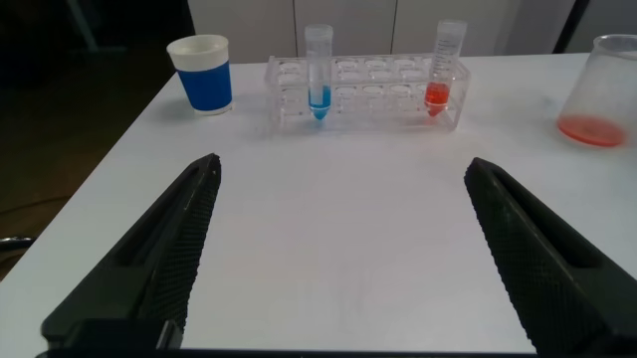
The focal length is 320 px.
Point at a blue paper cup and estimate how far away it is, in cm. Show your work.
Location: (204, 88)
Endpoints: (197, 35), (202, 113)
Size in pixels = √((202 - 197)² + (113 - 35)²) = 78 px
Actual size ≈ 10.8 cm
Depth = focal length × actual size / size in pixels = 320 × 10.8 / 78 = 44.3 cm
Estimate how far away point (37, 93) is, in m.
2.291
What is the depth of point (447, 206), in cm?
31.1
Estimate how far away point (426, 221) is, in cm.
29.8
